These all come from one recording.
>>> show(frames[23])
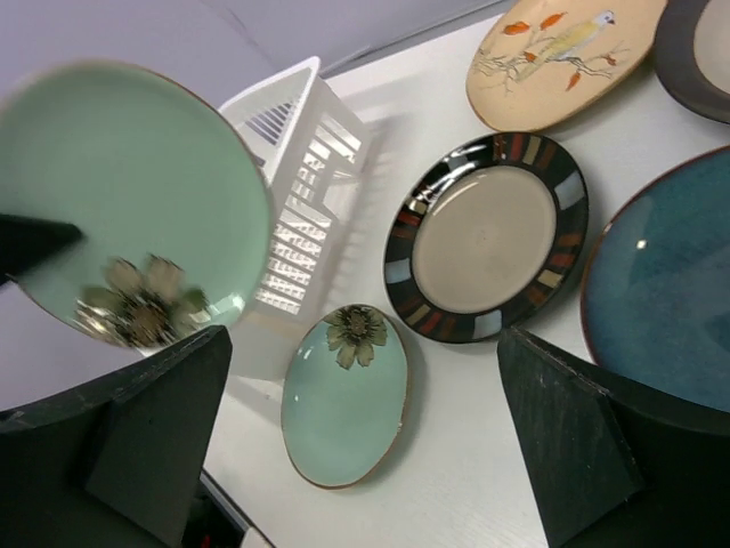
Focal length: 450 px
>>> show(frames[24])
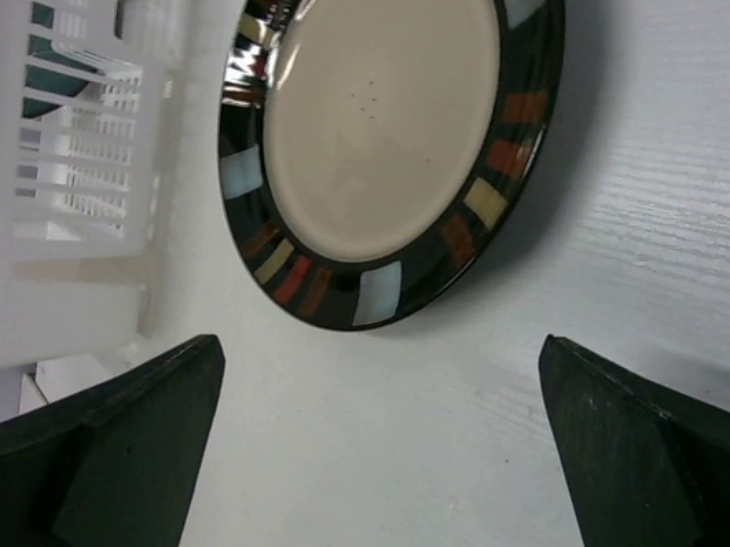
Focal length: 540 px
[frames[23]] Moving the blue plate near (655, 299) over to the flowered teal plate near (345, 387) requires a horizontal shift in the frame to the left.
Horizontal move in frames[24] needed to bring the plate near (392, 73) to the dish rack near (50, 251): left.
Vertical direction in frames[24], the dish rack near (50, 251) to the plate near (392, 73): up.
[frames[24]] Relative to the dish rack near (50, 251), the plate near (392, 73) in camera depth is closer.
